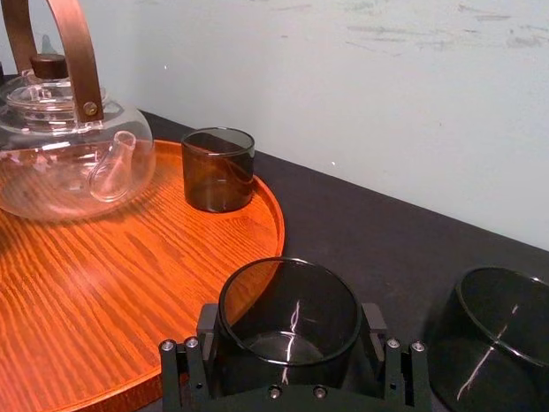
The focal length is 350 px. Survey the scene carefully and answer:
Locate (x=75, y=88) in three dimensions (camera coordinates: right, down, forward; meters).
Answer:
(-0.141, -0.083, 0.247)

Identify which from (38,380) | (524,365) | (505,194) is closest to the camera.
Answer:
(524,365)

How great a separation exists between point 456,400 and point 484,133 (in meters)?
0.24

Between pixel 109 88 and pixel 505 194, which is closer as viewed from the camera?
pixel 505 194

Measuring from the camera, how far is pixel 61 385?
0.574 ft

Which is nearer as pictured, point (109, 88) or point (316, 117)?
point (316, 117)

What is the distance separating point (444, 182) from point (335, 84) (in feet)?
0.51

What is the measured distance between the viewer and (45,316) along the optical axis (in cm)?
21.0

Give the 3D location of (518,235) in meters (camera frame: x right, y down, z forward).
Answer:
(0.239, 0.029, 0.335)

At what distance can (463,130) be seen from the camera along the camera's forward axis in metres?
0.33

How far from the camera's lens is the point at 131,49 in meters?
0.56

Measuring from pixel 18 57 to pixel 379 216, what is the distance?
0.36 metres

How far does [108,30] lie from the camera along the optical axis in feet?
1.86

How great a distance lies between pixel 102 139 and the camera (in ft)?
0.90

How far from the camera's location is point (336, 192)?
0.38 meters

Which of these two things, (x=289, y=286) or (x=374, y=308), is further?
(x=289, y=286)

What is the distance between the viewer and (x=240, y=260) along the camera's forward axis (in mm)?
268

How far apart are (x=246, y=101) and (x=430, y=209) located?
26.6cm

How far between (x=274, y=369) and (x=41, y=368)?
0.13 m

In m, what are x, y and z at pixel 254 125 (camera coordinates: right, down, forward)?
(-0.027, -0.109, 0.470)

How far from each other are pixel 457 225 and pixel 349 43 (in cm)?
21.5

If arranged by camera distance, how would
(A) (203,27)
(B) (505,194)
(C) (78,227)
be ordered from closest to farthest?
(C) (78,227) → (B) (505,194) → (A) (203,27)

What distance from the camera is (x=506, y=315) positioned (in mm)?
201
